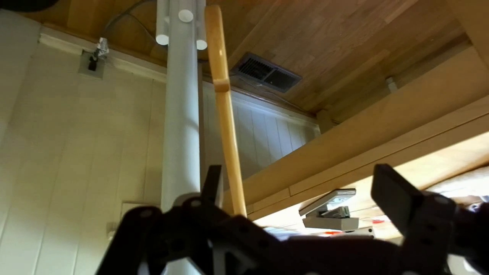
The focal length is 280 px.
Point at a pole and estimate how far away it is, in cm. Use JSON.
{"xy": [180, 183], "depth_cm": 26.7}
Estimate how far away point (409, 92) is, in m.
0.38
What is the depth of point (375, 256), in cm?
8.7
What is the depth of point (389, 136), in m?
0.38
